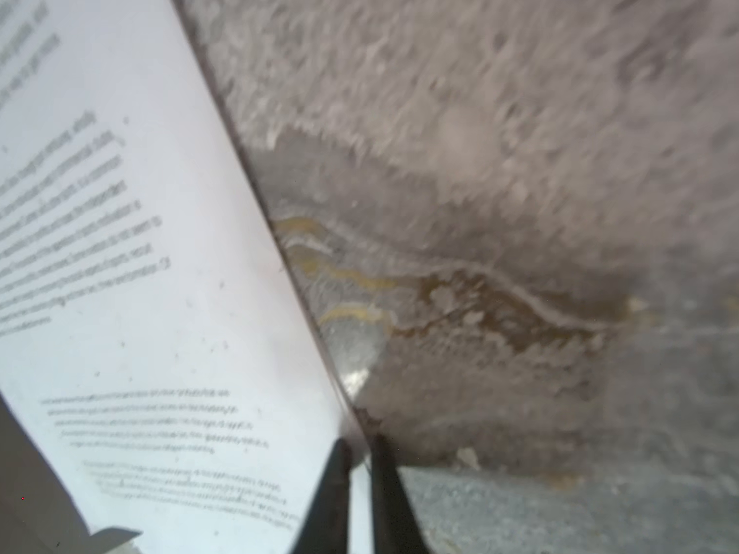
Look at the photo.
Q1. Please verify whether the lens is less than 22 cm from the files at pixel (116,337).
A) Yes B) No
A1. A)

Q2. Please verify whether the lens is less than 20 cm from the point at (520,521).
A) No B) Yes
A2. B)

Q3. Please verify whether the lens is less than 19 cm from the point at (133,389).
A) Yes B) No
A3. A)

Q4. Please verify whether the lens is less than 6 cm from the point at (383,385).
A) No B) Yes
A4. A)

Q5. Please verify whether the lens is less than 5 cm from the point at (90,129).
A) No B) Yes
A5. A)

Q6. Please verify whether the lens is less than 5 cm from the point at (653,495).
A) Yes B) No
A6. B)

